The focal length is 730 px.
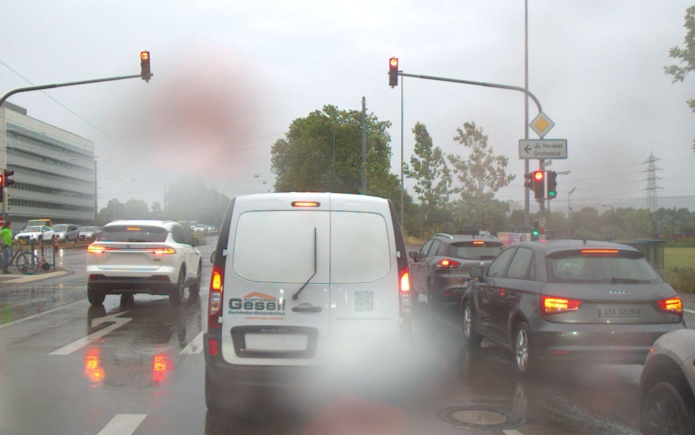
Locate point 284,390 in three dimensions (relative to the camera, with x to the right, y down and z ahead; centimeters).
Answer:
(-49, 126, 561)

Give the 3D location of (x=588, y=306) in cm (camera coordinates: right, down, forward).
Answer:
(240, 84, 735)

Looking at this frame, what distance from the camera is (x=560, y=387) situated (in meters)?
7.38

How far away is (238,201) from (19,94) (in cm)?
1950

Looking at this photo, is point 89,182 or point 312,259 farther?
point 89,182

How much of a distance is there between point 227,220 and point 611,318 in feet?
13.2

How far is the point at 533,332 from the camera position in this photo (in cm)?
738

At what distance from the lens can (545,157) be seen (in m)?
23.3

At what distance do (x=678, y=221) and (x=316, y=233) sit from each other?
19.4 metres

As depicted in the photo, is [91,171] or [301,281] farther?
[91,171]

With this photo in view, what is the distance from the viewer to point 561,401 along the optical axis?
288 inches

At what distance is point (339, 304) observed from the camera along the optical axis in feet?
18.8

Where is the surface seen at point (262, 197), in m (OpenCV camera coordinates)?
(-0.68, -0.15, 5.85)

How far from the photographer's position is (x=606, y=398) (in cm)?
720

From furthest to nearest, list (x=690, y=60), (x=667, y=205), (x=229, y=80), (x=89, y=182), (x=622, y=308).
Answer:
(x=667, y=205), (x=690, y=60), (x=89, y=182), (x=622, y=308), (x=229, y=80)

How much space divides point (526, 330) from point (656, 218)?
16.4m

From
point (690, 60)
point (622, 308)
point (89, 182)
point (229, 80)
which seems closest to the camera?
point (229, 80)

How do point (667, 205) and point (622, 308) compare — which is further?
point (667, 205)

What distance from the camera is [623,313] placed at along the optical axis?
7.38 m

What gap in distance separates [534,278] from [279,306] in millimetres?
3075

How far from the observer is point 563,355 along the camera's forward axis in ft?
24.0

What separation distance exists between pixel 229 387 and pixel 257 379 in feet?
0.73

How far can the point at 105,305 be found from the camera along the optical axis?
14058mm
